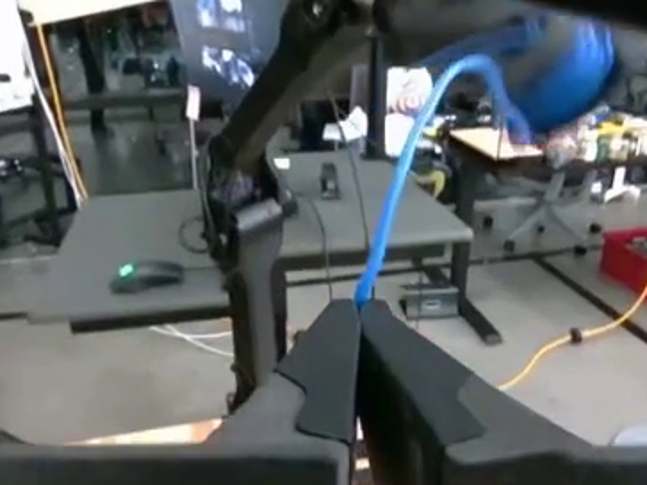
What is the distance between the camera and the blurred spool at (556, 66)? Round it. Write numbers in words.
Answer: Twenty-five centimetres
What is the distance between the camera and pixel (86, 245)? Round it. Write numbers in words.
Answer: One hundred twenty centimetres
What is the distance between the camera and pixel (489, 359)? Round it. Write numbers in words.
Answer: Two hundred forty-three centimetres
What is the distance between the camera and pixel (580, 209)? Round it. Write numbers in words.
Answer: Three hundred seventy-three centimetres
